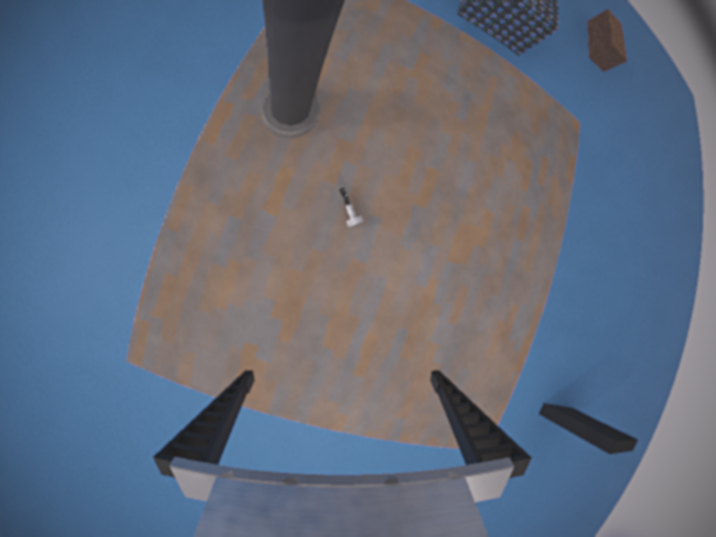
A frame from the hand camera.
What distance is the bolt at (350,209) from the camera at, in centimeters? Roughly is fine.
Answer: Around 47 centimeters.
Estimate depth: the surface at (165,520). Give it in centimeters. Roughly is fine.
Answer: Around 113 centimeters.
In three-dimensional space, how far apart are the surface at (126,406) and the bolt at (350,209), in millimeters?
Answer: Around 1399 millimeters.
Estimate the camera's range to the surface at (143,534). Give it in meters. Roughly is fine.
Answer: Around 1.09 meters.
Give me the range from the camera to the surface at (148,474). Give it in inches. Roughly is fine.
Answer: Around 44 inches.
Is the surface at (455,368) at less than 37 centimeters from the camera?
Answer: No.
